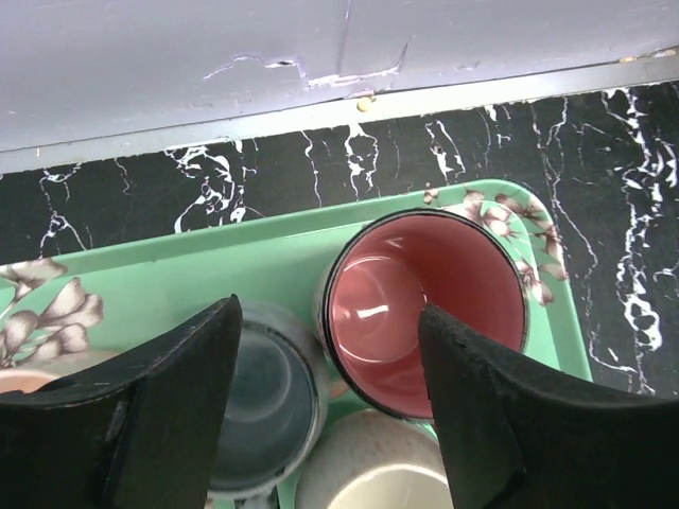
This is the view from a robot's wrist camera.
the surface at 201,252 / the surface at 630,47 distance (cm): 36
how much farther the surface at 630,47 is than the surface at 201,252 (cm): 5
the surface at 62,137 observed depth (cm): 28
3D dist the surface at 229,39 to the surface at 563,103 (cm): 25
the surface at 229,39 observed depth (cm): 24
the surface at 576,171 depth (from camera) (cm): 31
